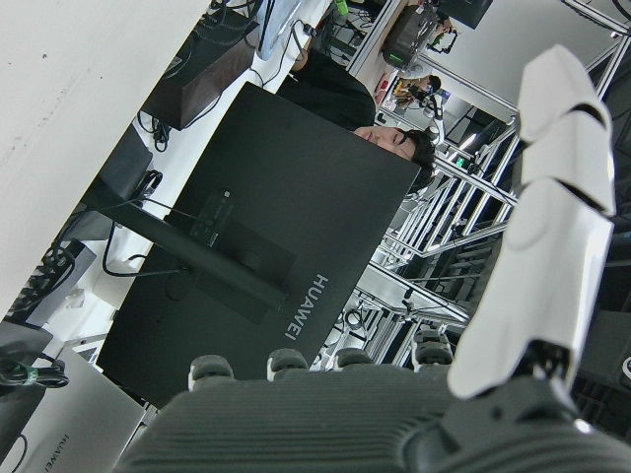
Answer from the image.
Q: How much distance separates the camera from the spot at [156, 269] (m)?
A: 0.736
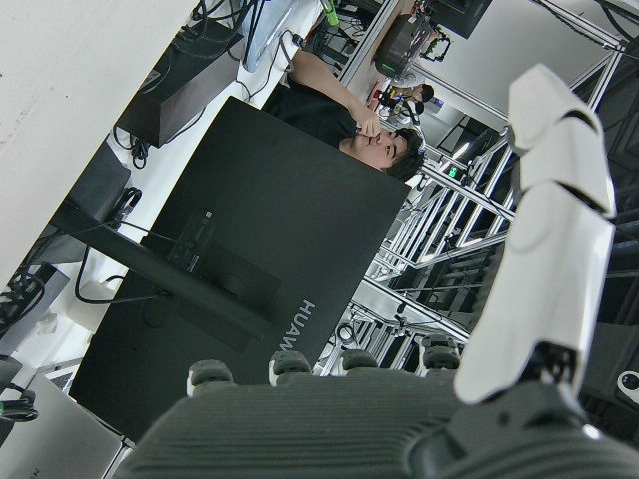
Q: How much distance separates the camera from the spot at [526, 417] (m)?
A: 0.073
